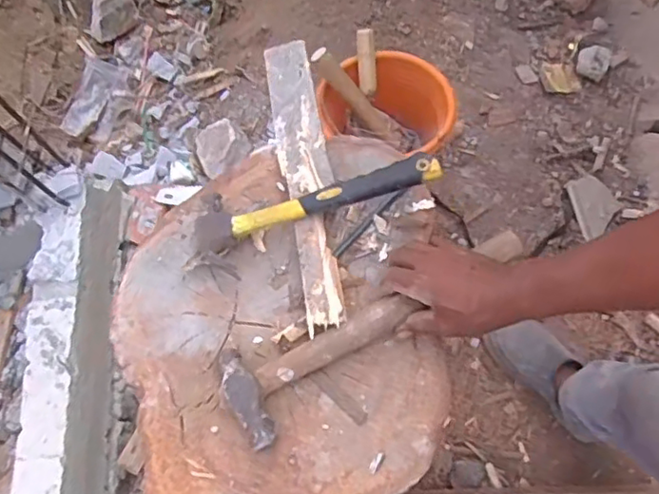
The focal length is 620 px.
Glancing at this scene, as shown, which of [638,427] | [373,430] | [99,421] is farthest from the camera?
[99,421]

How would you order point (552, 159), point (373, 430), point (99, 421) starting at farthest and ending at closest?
1. point (552, 159)
2. point (99, 421)
3. point (373, 430)

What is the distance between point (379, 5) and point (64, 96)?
0.756 metres

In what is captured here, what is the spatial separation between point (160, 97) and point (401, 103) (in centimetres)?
64.7

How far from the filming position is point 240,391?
584 mm

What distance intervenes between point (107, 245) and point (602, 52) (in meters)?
1.138

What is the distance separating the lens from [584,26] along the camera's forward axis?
56.28 inches

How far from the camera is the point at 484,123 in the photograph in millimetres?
1311

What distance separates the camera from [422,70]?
113.7 cm

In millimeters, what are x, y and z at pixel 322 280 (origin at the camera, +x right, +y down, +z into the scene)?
(-7, 33, 613)

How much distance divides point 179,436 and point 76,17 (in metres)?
1.310

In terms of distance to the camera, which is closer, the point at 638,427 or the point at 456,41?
the point at 638,427

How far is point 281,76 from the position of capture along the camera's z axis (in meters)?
0.722

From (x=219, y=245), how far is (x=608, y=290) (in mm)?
362

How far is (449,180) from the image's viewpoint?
125.8 cm

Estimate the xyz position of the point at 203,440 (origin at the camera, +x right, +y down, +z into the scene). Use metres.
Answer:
(-0.120, 0.184, 0.590)

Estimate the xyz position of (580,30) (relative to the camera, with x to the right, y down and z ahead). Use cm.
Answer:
(57.6, -49.7, 142.6)

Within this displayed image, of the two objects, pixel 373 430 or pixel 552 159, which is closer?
pixel 373 430

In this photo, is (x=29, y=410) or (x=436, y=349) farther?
(x=29, y=410)

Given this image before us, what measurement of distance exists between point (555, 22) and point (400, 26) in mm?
372

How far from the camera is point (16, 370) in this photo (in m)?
1.107

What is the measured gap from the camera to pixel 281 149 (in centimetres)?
68.4

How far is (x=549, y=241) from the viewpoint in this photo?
1.250 m
